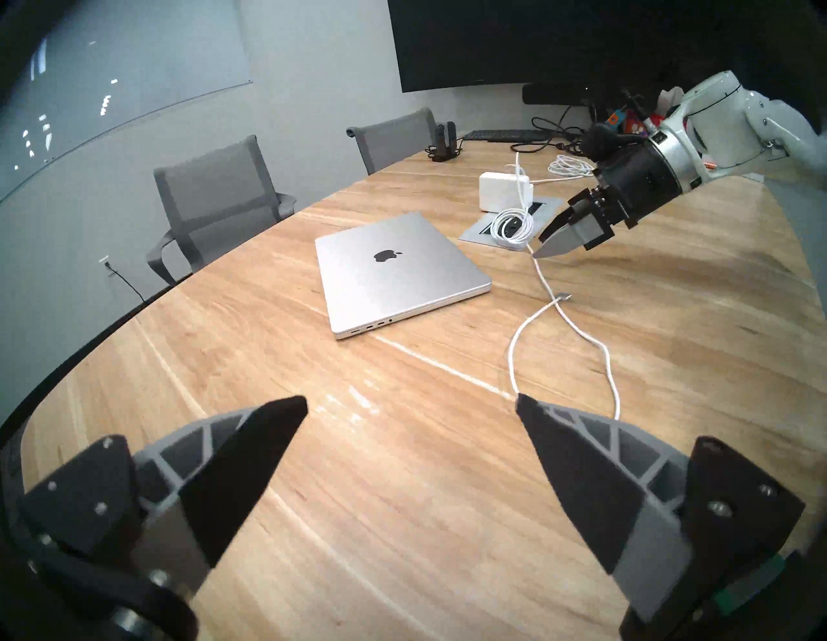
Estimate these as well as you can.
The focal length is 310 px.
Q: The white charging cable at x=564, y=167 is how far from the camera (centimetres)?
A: 78.1
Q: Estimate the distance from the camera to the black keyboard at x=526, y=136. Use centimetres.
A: 110.4
